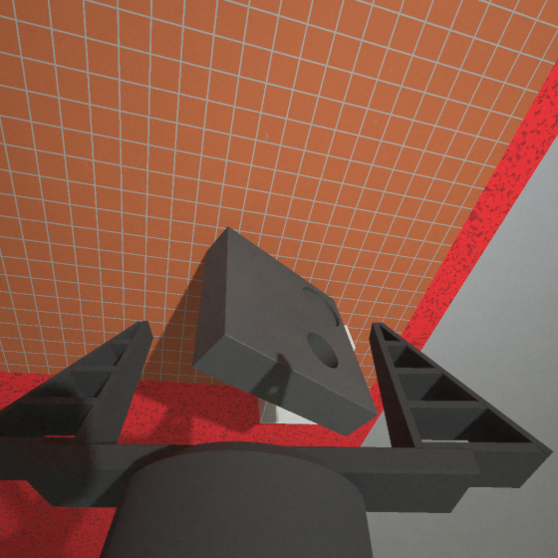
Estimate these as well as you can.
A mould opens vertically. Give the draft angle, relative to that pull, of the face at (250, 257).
0°.

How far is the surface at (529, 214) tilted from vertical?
90°.

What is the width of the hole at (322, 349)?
1.1 inches.

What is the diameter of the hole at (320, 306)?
1.7 inches.

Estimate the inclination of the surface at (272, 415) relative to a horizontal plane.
90°.

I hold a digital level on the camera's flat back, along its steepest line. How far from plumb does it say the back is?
55°.

